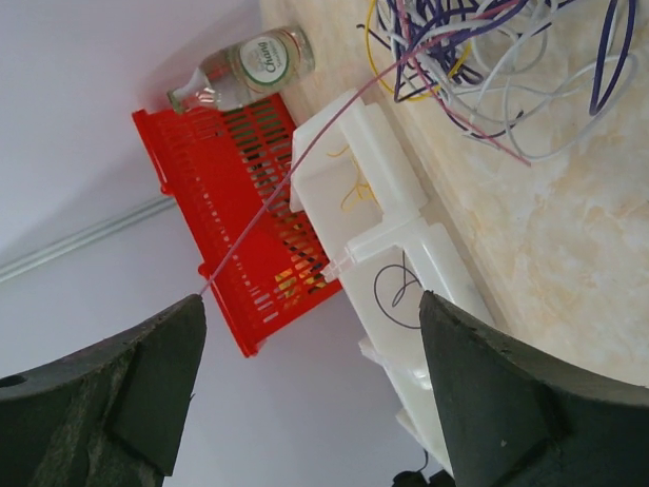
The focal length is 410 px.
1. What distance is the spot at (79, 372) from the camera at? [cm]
7.8 cm, roughly.
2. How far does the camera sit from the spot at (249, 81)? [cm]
It's about 45.4 cm away.
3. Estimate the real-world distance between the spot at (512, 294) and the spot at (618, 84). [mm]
approx 177 mm
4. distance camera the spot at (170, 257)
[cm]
I'd say 101.7 cm.
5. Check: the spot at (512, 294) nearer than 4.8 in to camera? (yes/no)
no
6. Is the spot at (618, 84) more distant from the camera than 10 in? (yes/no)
no
